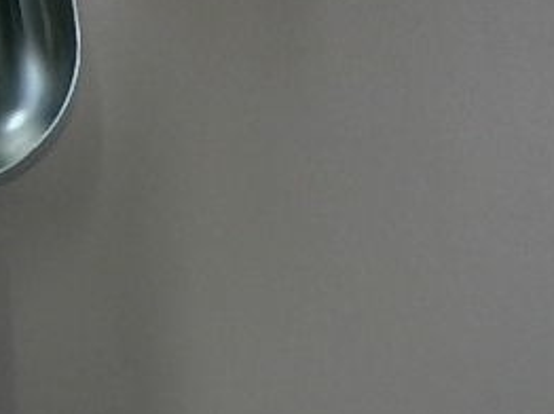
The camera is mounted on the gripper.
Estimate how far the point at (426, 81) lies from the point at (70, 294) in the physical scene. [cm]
I'd say 16.0 centimetres.
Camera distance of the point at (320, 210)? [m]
Its depth is about 0.379 metres.
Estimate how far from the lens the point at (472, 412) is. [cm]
Its depth is about 38.1 centimetres.
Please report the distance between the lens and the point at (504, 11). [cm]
Roughly 37.2 centimetres from the viewpoint.
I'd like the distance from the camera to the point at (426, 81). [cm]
That's 37.4 centimetres.
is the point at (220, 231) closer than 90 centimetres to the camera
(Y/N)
Y.
